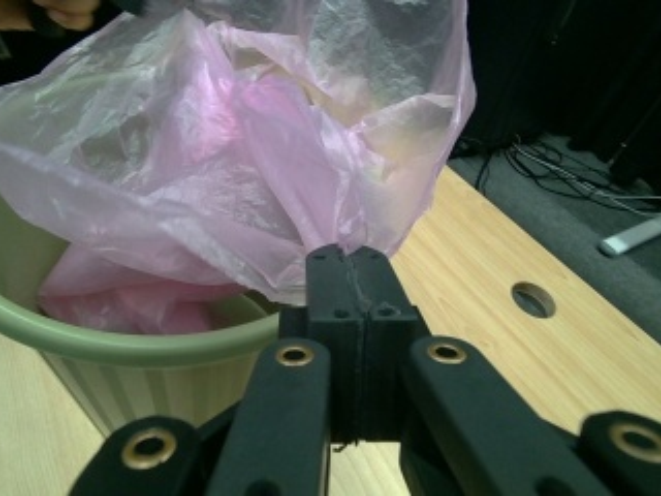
(1) The spot at pixel (604, 220) is how far from the camera?
[1] 719.9 centimetres
[2] 362.7 centimetres
[3] 182.8 centimetres
Solution: 3
(2) Estimate depth: the spot at pixel (575, 306).
[1] 50.8 centimetres
[2] 106.0 centimetres
Solution: 1
(3) From where the camera stands, is the spot at pixel (649, 122) or the spot at pixel (465, 213) closer?
[1] the spot at pixel (465, 213)
[2] the spot at pixel (649, 122)
Solution: 1
(4) Say whether the spot at pixel (350, 323) is located less than 10 centimetres from the camera that shot this.
[1] Yes
[2] No
Solution: 1
(5) depth from camera for the spot at pixel (259, 102)
[1] 7.3 centimetres
[2] 3.3 centimetres
[3] 35.4 centimetres
[4] 16.1 centimetres
Solution: 4
